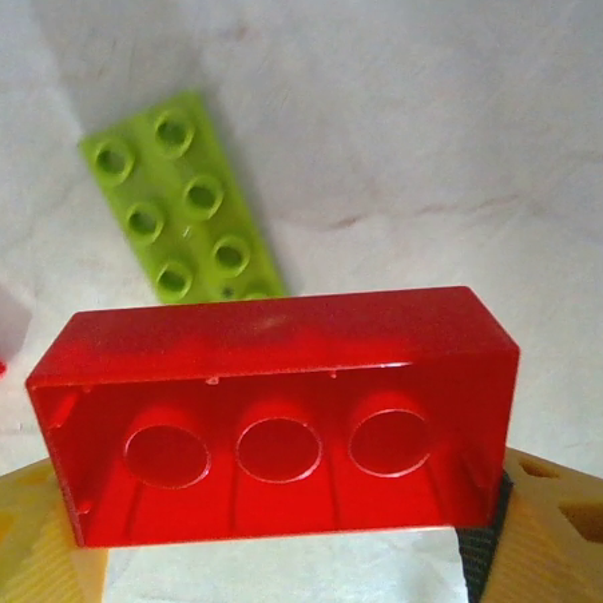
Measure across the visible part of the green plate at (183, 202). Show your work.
True span ≈ 3.1 cm
Opposite edges: (128, 241), (241, 190)
Apparent span = √((241 − 128)² + (241 − 190)²) = 124 px
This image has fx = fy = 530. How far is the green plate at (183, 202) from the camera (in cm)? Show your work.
Distance from the camera = focal length × true span / apparent span = 530 × 3.1 / 124 = 13.2 cm
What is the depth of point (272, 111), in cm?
13.2
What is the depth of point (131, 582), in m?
0.18
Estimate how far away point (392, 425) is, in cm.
7.2
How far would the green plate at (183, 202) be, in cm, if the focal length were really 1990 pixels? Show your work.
Distance from the camera = focal length × true span / apparent span = 1990 × 3.1 / 124 = 49.8 cm
